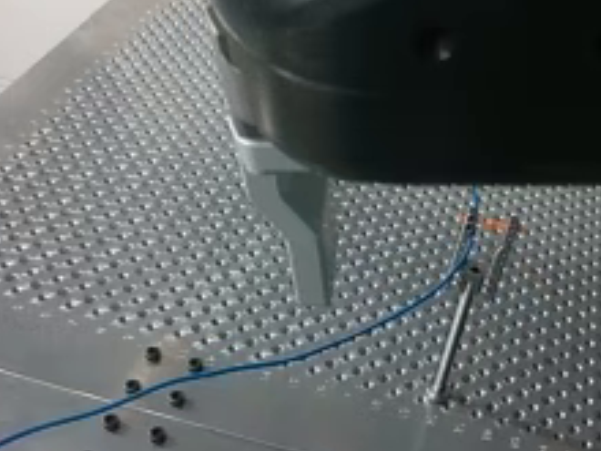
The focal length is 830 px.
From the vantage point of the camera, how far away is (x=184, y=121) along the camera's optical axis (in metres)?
0.81

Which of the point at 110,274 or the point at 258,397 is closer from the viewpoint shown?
the point at 258,397

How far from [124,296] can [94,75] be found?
0.31m

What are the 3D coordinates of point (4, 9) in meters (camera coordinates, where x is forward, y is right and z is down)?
(1.885, -0.619, -0.456)

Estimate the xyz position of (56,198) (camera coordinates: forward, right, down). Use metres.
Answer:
(0.709, -0.195, -0.022)

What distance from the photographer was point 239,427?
55.0 centimetres

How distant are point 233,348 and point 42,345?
0.413 ft

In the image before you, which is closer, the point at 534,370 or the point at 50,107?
the point at 534,370

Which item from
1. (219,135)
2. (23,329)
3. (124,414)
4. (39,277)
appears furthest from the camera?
(219,135)

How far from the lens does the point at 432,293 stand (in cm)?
63.2

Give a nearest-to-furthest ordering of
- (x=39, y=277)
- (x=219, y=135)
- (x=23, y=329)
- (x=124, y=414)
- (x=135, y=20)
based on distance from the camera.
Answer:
(x=124, y=414), (x=23, y=329), (x=39, y=277), (x=219, y=135), (x=135, y=20)

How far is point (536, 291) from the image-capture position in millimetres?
673

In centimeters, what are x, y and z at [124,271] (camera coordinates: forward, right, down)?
(65.1, -13.1, 3.5)

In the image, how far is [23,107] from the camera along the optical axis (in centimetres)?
80.1

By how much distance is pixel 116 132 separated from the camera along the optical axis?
0.79m

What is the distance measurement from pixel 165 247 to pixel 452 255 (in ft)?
0.77

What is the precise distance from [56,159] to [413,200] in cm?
31.0

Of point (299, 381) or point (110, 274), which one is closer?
point (299, 381)

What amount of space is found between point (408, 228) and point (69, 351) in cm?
29.3

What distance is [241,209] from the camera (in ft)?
2.36

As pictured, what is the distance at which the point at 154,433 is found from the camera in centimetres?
54.1

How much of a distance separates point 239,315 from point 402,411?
143 millimetres

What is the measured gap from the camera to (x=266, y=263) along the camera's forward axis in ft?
2.20
